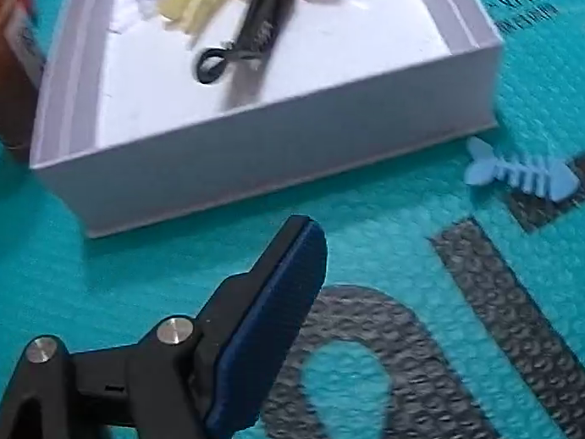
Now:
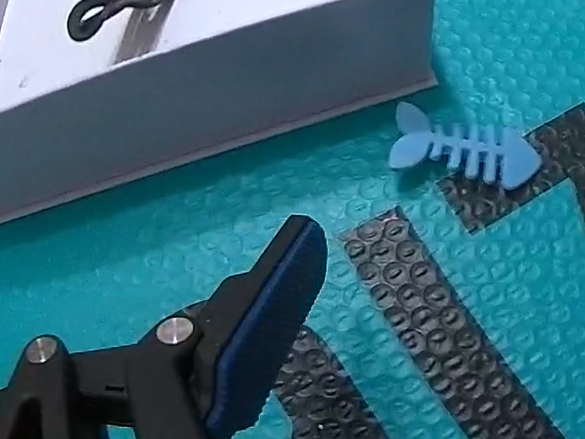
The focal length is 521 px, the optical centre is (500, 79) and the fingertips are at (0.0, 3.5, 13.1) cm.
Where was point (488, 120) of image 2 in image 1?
[537, 151]
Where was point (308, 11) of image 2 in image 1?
[395, 71]
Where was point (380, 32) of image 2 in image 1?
[453, 86]
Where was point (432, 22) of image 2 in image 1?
[494, 78]
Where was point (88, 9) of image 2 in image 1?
[205, 59]
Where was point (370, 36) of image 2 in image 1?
[445, 89]
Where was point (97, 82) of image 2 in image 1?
[215, 122]
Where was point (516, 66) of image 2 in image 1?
[557, 110]
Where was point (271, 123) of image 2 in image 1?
[365, 154]
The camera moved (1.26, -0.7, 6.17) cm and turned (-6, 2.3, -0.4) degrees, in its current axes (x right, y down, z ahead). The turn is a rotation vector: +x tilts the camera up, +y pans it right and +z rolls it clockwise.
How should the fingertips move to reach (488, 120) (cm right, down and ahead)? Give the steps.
In image 1: (537, 151)
Lens distortion: small
Without the rotation = (537, 151) rotated by (6, -2.3, 0.4) degrees = (515, 96)
Shift in x = 515 - 488 = 27 px
Pixels from centre = 515 - 500 = 15 px
Depth = (focal length * move right - pixels from centre * move ahead) / shift = (521 * 1.26 - 15 * 6.17) / 27 = (656.46 - 92.55) / 27 = 563.91 / 27 = 20.9 cm
Right of the camera = (x - centre x) * depth / focal length = (488 - 500) * 20.9 / 521 = -0.5 cm
Down from the camera = (y - centre y) * depth / focal length = (120 - 79) * 20.9 / 521 = 1.6 cm
Offset = (right, down, depth) - fingertips = (-0.5, 1.6, 20.9) - (0.0, 3.5, 13.1) = (-0.5, -1.9, 7.8) cm
Would the fingertips close on that exact spot? no
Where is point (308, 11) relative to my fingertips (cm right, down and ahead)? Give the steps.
In image 1: (395, 71)
Lens distortion: too large to triangulate
Estimated depth: about 14.6 cm
Right of the camera: about -5.7 cm
Down from the camera: about -2.0 cm
Offset = (right, down, depth) - fingertips = (-5.7, -2.0, 14.6) - (0.0, 3.5, 13.1) = (-5.7, -5.5, 1.5) cm
Would the fingertips close on that exact spot? no
